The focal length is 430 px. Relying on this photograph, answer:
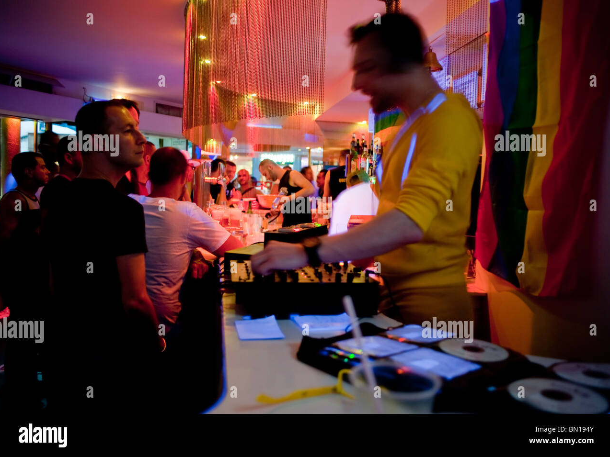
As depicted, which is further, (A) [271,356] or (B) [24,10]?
(B) [24,10]

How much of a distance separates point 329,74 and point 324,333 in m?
7.47

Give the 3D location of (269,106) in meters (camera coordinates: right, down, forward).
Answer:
(-0.24, -0.81, 2.88)

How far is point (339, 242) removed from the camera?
3.72 ft

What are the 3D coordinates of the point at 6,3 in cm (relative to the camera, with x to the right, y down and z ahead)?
(-357, -270, 519)

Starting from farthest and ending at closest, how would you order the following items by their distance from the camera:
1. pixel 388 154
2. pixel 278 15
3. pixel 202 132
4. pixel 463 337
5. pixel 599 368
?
pixel 202 132 → pixel 278 15 → pixel 388 154 → pixel 463 337 → pixel 599 368

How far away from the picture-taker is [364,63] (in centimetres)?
137

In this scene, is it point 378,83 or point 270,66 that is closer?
point 378,83

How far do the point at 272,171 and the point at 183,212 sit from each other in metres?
3.94

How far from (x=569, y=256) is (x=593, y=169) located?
0.38m

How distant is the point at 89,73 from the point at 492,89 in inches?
345

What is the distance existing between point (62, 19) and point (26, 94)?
3790mm

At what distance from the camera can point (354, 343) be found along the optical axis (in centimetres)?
96

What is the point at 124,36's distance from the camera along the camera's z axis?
6.31 metres

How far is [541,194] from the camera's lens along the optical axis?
2.00m

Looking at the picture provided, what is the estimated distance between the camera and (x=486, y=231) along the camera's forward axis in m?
2.42

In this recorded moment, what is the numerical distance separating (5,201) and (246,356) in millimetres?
2927

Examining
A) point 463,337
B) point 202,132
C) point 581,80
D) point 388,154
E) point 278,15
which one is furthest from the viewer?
point 202,132

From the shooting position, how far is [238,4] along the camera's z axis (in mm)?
3203

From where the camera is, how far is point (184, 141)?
13.5 meters

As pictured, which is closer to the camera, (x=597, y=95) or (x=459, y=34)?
(x=597, y=95)

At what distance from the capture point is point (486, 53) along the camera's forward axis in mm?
2872

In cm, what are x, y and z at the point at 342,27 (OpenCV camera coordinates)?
(50, -269, 578)
